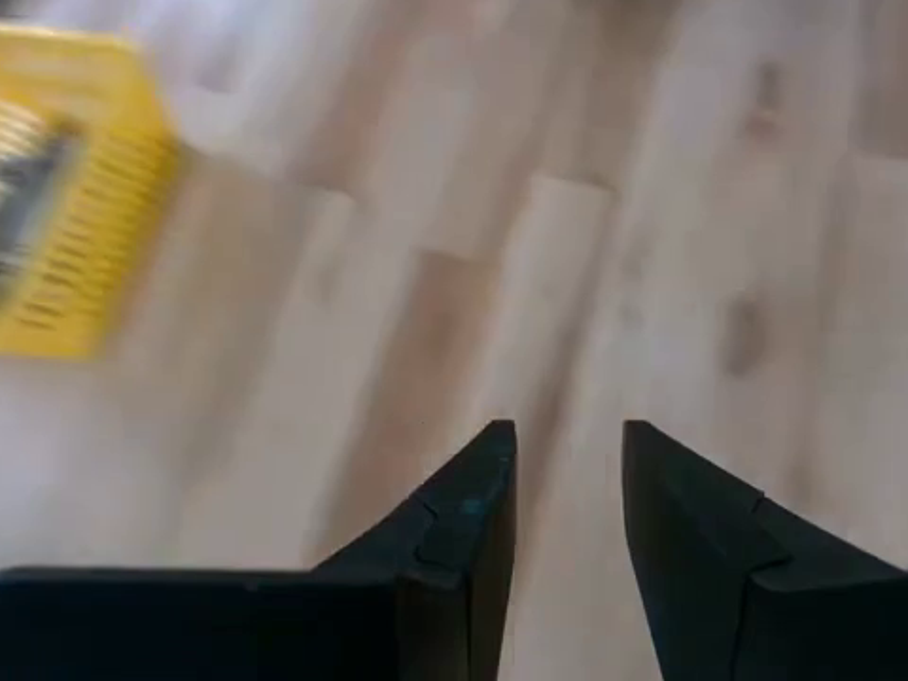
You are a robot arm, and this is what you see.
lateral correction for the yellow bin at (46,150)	left
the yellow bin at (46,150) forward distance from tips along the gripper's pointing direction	0.240 m
